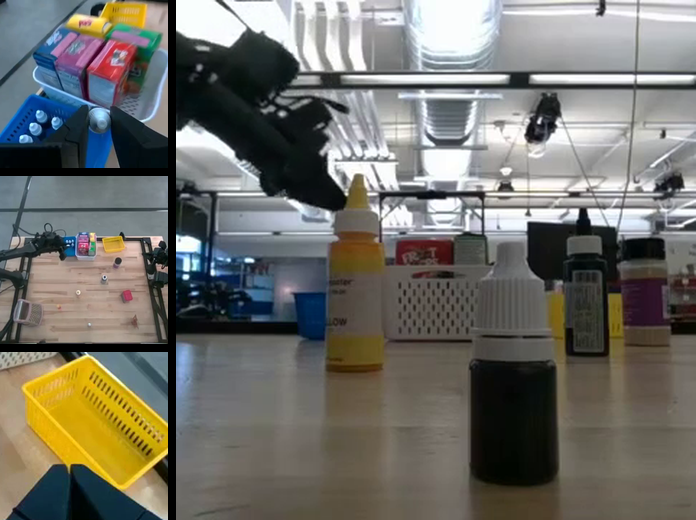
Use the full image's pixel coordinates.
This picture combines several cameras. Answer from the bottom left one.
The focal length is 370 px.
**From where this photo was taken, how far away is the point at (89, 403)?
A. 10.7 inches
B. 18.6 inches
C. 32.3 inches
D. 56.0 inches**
B

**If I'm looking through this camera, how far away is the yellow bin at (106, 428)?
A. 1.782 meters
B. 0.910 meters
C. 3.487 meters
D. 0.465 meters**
D

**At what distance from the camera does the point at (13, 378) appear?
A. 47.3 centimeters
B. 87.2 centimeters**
A

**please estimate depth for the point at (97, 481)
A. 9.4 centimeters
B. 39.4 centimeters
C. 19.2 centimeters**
A

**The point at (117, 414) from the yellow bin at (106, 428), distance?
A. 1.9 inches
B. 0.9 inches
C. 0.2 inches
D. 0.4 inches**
B

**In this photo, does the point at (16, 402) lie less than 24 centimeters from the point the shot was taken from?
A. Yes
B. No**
B

